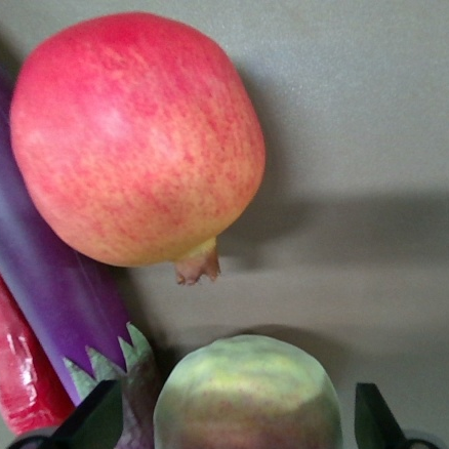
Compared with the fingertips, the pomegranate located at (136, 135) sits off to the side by 2.2 centimeters left.
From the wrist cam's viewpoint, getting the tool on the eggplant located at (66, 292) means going up.
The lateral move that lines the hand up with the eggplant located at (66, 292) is 6.9 centimeters left.
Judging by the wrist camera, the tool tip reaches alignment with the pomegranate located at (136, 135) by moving up.
